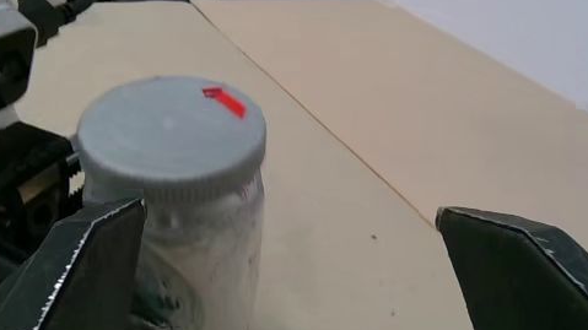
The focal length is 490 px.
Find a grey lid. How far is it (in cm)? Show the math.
Location: (167, 139)
Opposite edges: (77, 139), (264, 139)
Size in the image = 264 - 77 = 187 px
Actual size ≈ 5.4 cm
Depth = focal length * actual size / size in the image = 490 * 5.4 / 187 = 14.1 cm
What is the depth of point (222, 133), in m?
0.142
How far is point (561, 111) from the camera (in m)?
0.607
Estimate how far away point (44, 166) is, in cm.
17.7
